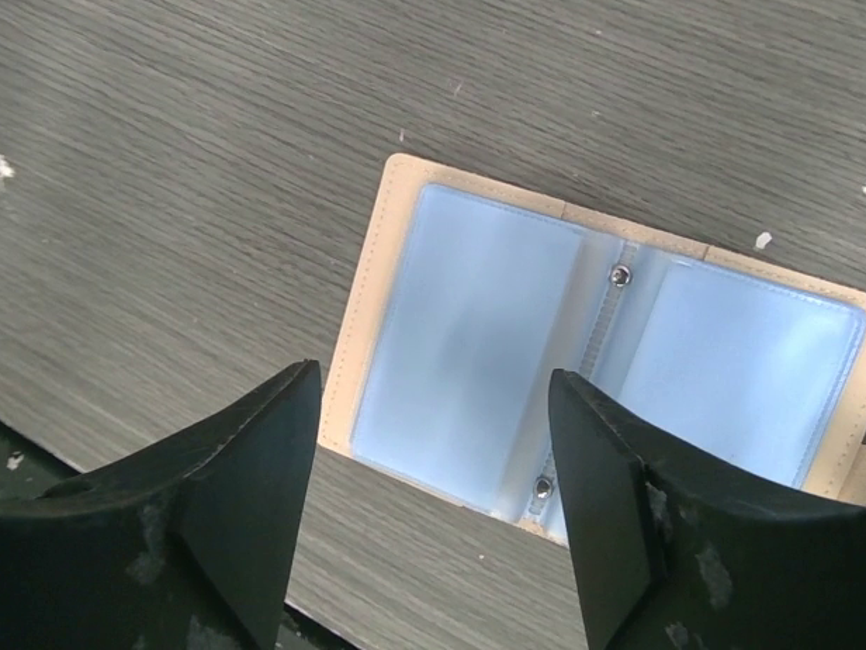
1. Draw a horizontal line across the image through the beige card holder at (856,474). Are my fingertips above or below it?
above
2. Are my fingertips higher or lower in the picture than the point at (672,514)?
higher
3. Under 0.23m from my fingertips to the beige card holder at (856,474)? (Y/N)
Y
